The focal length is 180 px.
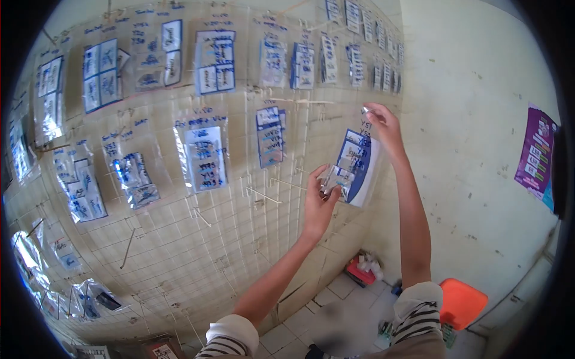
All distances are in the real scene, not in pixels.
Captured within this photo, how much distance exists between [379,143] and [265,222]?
0.477m

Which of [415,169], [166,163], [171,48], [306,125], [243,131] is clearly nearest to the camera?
[171,48]

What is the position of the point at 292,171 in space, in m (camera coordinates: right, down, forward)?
(0.024, -0.007, 0.647)

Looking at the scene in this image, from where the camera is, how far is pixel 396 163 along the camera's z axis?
0.968 feet

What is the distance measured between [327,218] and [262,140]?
27.3cm

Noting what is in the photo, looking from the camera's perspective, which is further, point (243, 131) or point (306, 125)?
point (306, 125)

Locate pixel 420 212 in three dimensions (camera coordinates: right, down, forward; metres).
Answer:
(0.246, 0.072, 0.262)

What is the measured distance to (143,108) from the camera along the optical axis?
27.3cm

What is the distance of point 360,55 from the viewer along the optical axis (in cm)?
61.1

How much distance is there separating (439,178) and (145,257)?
71.01 inches

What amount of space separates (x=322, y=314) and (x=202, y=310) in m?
1.271

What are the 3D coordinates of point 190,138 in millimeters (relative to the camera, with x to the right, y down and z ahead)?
(-205, -74, 353)

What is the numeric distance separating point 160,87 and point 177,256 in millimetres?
454

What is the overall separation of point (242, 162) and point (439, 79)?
4.744ft

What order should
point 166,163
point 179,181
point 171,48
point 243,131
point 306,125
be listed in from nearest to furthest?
point 171,48 → point 166,163 → point 179,181 → point 243,131 → point 306,125

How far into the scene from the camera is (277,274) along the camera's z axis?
0.286 metres

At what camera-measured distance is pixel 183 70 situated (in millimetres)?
290

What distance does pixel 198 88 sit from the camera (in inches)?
12.87

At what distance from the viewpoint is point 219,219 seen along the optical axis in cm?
51.4

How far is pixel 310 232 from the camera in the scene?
0.304 m

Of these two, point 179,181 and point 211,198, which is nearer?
point 179,181

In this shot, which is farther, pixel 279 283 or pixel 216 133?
pixel 216 133

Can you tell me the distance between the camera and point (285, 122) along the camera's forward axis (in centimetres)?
50.2
